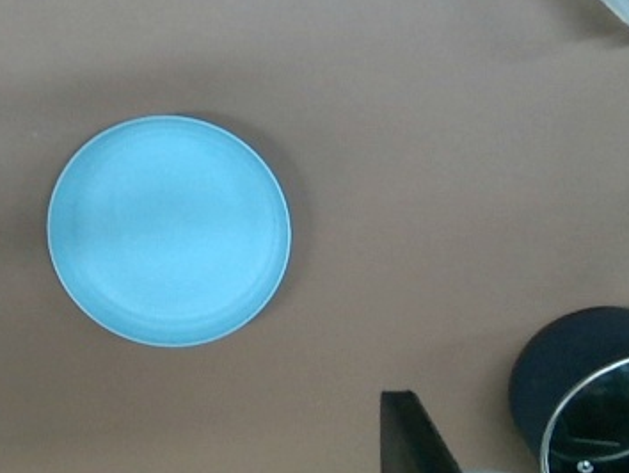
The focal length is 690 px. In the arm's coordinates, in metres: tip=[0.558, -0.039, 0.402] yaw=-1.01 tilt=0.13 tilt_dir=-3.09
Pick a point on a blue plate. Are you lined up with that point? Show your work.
Blue plate: pixel (167, 230)
Spot straight below the gripper: (238, 111)
Gap right in the image ≈ -0.062 m
Gap up in the image ≈ -0.103 m
Image right, in the arm's axes = (cos(yaw), sin(yaw)) = (cos(-1.01), sin(-1.01)) = (0.532, -0.847)
Image up, in the arm's axes = (-sin(yaw), cos(yaw)) = (0.847, 0.532)
Move = gap right × image right + gap up × image up = -0.062 × (0.532, -0.847) + (-0.103) × (0.847, 0.532) = (-0.120, -0.002) m
Goal = tip + move = (0.558, -0.039) + (-0.120, -0.002) = (0.438, -0.041) m
Distance to move = √((-0.120)² + (-0.002)²) = 0.120 m
Lined up (within 0.02 m)? 0.120 ≥ 0.02, so no
